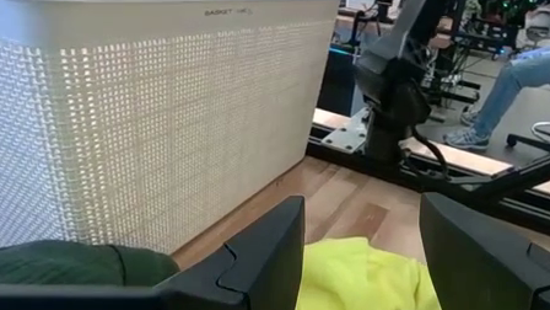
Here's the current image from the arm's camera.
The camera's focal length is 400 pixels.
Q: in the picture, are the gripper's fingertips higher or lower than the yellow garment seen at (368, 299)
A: higher
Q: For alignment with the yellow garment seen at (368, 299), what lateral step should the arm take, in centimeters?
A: 2.3 cm to the right
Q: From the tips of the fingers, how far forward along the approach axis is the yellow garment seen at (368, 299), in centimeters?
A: 13.1 cm
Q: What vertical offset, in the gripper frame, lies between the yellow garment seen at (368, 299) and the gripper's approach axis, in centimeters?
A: 14.6 cm down
